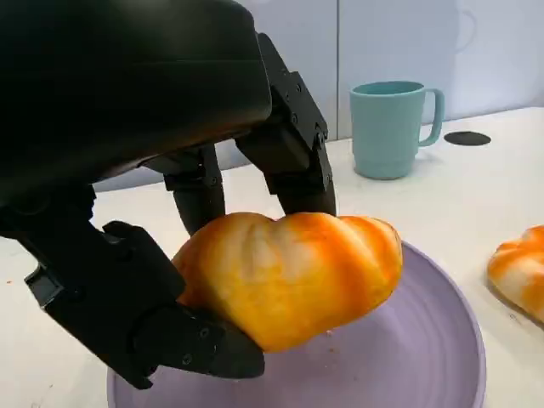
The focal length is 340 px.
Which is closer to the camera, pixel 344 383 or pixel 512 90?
pixel 344 383

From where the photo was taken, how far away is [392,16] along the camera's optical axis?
434 millimetres

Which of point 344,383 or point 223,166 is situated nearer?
point 344,383

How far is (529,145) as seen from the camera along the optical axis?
1.386ft

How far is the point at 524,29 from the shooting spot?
0.478 m

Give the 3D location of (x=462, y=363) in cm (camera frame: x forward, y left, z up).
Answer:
(16.2, -9.1, -7.8)

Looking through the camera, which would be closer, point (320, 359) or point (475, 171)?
point (320, 359)

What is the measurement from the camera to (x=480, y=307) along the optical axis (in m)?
0.212

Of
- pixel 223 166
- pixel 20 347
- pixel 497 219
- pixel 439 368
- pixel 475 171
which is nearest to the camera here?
pixel 439 368

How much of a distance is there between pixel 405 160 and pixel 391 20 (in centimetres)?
20.4

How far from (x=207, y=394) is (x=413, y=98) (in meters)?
0.308

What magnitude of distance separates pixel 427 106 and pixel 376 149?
0.215 metres

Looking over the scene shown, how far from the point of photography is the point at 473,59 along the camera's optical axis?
0.490 meters

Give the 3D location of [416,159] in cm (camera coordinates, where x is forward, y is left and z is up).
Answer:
(42.1, -17.6, 5.8)

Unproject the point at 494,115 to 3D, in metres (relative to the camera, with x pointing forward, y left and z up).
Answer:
(0.533, -0.350, 0.146)

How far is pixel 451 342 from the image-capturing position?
0.581 ft

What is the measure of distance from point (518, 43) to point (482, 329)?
1.605ft

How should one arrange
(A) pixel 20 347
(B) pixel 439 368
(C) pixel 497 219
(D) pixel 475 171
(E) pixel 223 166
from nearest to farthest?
(B) pixel 439 368, (A) pixel 20 347, (C) pixel 497 219, (D) pixel 475 171, (E) pixel 223 166

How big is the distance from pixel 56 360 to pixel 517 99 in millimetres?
687

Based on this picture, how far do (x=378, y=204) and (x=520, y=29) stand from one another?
15.11 inches

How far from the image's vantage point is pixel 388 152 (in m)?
0.363

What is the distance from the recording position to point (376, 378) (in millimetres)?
177

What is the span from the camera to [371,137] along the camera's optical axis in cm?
35.9
